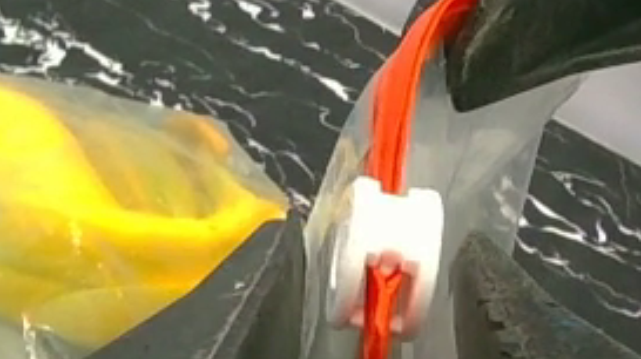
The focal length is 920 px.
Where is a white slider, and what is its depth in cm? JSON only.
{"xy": [393, 233], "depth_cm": 13.5}
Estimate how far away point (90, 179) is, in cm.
43.3
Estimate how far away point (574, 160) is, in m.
0.693
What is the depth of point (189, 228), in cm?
41.7
